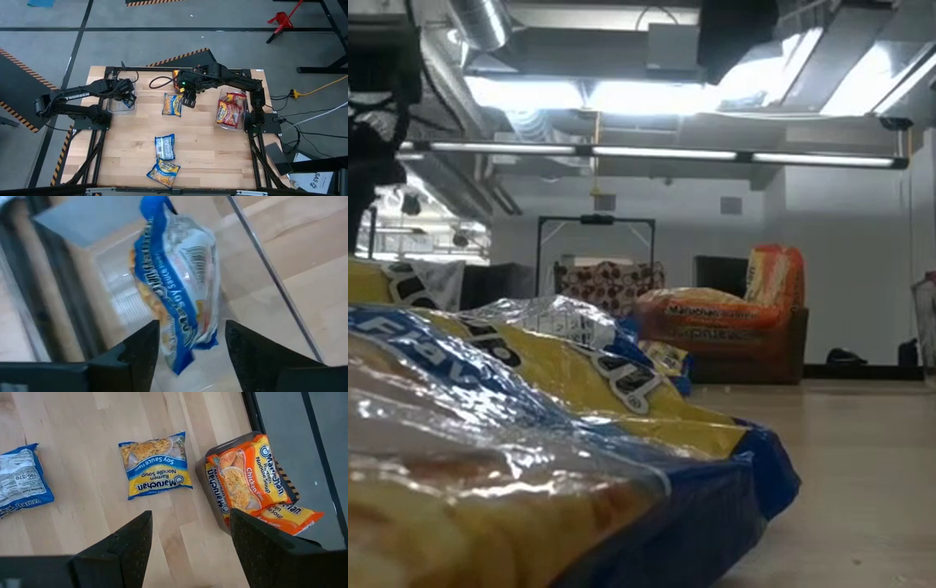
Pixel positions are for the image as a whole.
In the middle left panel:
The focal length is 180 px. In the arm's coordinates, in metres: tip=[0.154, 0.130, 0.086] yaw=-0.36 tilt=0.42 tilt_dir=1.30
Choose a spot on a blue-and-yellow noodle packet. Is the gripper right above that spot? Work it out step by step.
Blue-and-yellow noodle packet: pixel (174, 277)
Going straight down, the gripper lands at: (192, 326)
Offset right in the image ≈ -0.010 m
Offset up in the image ≈ 0.029 m
Image right, in the arm's axes = (cos(yaw), sin(yaw)) = (cos(-0.36), sin(-0.36)) = (0.936, -0.352)
Image up, in the arm's axes = (-sin(yaw), cos(yaw)) = (0.352, 0.936)
Move = offset right × image right + offset up × image up = -0.010 × (0.936, -0.352) + 0.029 × (0.352, 0.936) = (0.001, 0.031) m
Target = tip + move = (0.154, 0.130) + (0.001, 0.031) = (0.155, 0.161) m
Length of the move = √(0.001² + 0.031²) = 0.031 m
Lined up (within 0.02 m)? 0.031 ≥ 0.02, so no
